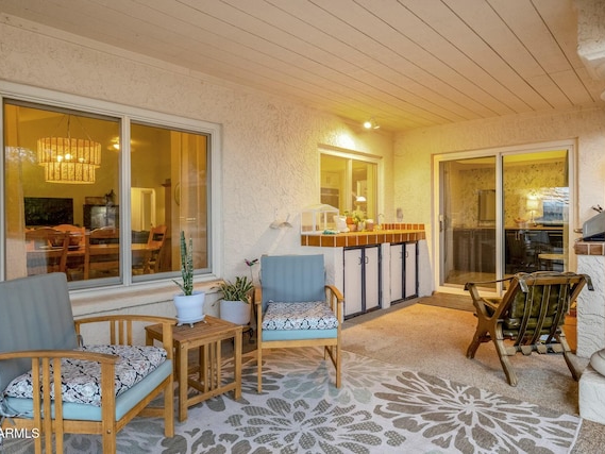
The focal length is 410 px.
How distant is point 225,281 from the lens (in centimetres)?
398

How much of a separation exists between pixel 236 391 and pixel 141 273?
4.77 feet

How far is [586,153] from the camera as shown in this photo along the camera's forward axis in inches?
187

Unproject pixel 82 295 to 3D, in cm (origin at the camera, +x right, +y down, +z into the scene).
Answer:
(-169, 52, 313)

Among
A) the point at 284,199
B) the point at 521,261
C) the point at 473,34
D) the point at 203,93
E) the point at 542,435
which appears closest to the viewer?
the point at 542,435

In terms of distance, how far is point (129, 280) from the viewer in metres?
3.42

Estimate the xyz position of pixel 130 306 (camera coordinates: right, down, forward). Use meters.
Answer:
(-1.35, 0.63, 3.20)

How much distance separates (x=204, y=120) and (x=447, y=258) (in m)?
4.14

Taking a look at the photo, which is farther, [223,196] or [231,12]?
[223,196]

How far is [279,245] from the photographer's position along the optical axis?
4.51 metres

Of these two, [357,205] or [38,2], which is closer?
[38,2]

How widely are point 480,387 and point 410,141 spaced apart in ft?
13.5

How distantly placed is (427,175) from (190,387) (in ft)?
14.9

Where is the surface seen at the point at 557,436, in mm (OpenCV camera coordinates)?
(1390, 1141, 2221)

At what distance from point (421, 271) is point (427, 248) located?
0.36 m

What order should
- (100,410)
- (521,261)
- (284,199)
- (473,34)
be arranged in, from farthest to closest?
(521,261) → (284,199) → (473,34) → (100,410)

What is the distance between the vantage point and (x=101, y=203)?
3.27 m

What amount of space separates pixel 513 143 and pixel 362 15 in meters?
3.53

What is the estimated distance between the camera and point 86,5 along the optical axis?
8.32ft

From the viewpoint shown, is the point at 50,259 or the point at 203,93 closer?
the point at 50,259

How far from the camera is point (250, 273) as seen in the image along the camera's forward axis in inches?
166

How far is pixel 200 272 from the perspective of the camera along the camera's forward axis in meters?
3.93

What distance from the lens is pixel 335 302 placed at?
3527mm
